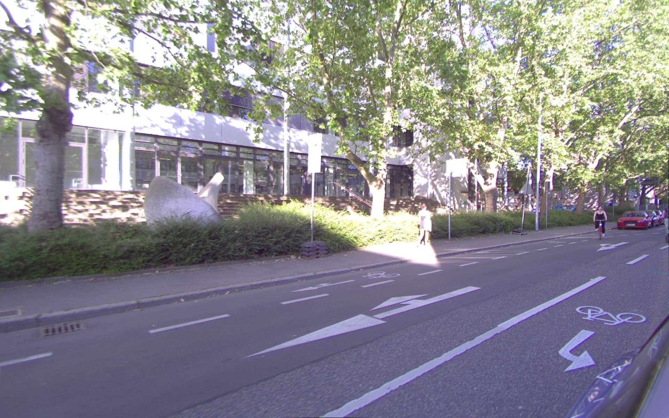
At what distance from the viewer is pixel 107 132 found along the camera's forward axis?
1892 cm

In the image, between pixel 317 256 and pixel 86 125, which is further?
pixel 86 125

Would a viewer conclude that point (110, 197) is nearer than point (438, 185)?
Yes

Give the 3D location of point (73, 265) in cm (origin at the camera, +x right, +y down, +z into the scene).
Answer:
(-505, 116, 680)

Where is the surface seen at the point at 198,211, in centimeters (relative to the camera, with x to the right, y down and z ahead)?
(-339, 17, 894)

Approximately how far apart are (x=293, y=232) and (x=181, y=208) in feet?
10.1

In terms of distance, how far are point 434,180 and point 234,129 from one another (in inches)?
700

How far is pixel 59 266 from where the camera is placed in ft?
22.0

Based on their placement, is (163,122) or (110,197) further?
(163,122)

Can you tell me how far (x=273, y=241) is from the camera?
9.61m

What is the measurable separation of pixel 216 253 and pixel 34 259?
3.49 meters

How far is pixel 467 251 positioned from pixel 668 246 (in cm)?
791

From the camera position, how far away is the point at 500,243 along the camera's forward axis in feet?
47.5

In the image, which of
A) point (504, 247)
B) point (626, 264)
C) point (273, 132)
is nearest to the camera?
point (626, 264)

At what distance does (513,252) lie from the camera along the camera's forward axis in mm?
12071

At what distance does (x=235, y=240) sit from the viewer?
9.15m

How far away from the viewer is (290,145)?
83.1 ft

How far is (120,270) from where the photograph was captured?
23.8ft

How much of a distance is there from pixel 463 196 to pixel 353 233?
77.5ft

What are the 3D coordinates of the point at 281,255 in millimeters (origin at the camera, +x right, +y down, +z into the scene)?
(-1383, 1373, 9834)

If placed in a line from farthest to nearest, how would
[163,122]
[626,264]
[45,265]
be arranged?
[163,122] → [626,264] → [45,265]

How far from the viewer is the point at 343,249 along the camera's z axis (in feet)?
37.0

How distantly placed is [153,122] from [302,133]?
33.9 ft
